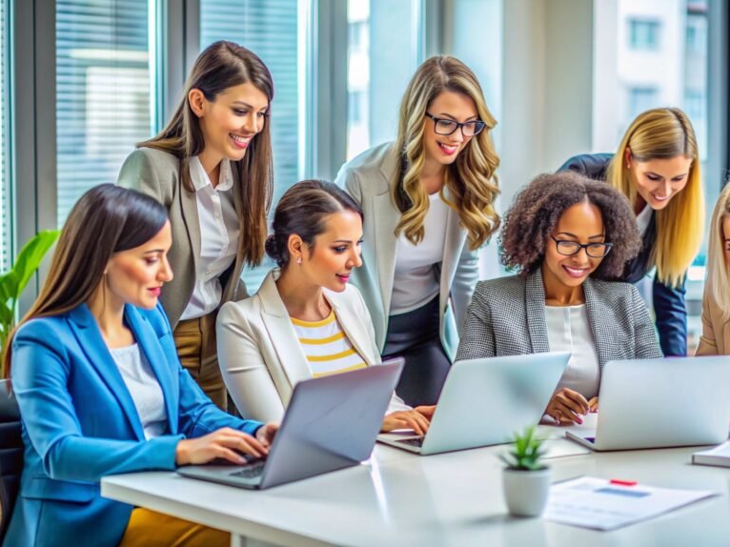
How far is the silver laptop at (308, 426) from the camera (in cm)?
189.5
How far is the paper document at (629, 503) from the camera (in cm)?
179.5
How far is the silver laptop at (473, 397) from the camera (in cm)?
215.6
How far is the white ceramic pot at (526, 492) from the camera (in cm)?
170.0
